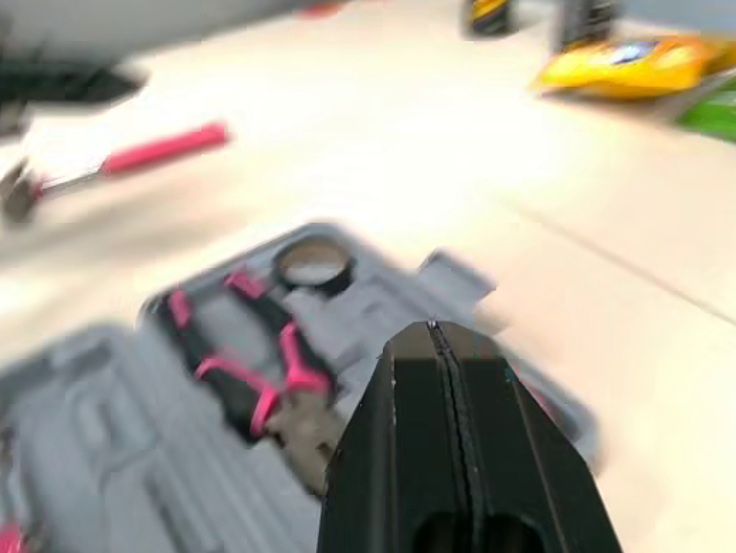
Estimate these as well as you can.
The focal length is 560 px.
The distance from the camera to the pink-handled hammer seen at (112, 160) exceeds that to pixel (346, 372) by 199 millimeters.
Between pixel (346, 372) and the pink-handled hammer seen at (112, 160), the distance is 304 millimeters.
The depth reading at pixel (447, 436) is 63 millimeters.
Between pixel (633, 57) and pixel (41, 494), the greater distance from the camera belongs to pixel (633, 57).
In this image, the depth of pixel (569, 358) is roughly 235 millimeters.
